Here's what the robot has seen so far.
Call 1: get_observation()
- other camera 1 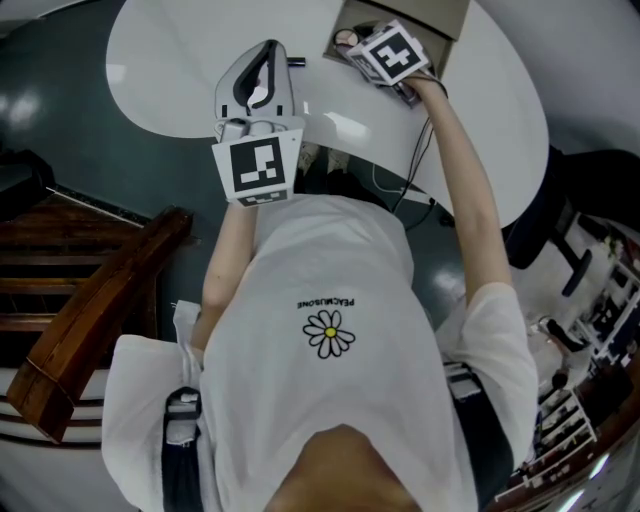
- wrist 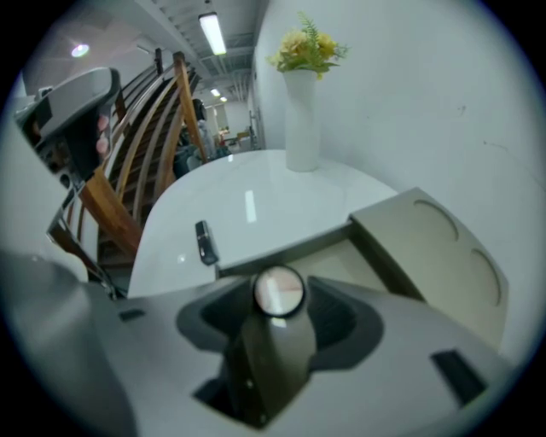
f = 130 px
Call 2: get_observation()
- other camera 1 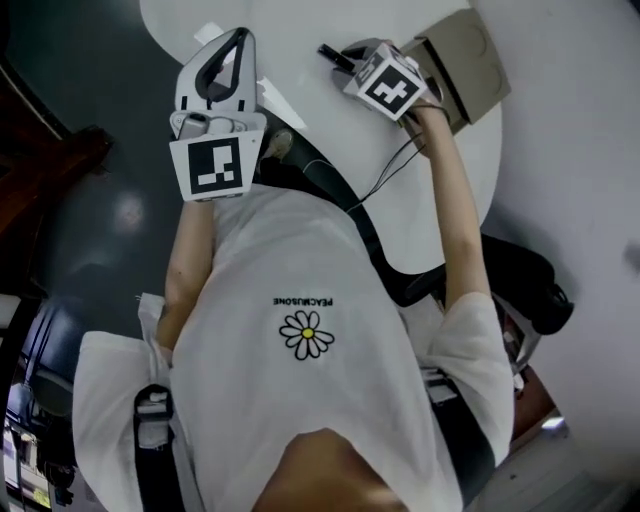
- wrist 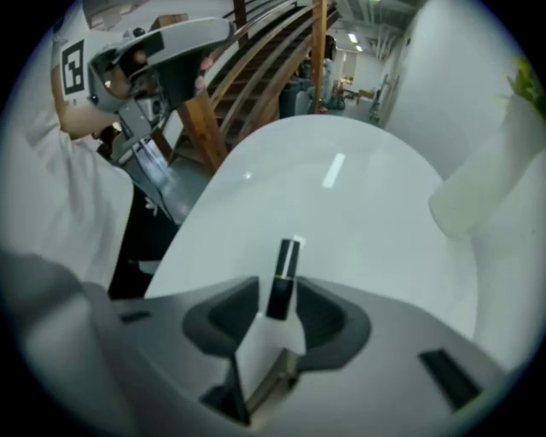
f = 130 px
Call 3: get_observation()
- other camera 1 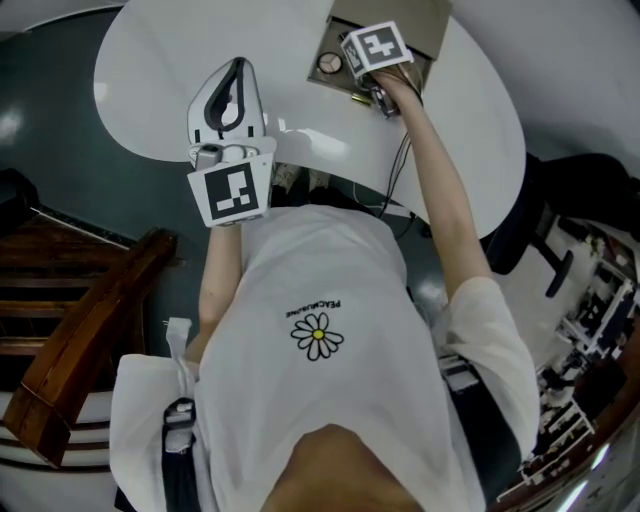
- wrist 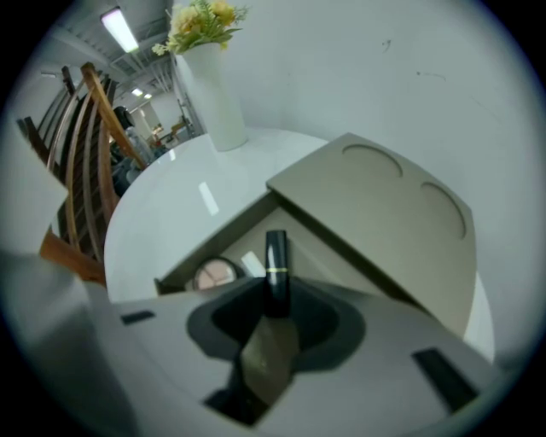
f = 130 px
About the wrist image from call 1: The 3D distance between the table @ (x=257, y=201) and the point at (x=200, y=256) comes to 5.6in.
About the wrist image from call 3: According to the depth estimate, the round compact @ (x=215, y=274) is 4.4in from the camera.
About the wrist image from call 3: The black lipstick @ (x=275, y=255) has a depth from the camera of 4.7in.
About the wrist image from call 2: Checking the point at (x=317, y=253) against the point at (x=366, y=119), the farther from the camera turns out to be the point at (x=366, y=119).
